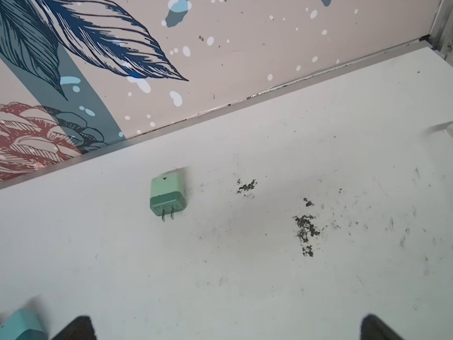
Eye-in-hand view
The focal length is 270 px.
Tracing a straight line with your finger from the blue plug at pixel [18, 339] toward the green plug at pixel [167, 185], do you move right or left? right
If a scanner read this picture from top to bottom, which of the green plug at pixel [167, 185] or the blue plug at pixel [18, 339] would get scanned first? the green plug
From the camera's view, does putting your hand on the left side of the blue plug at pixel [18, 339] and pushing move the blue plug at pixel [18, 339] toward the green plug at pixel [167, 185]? yes
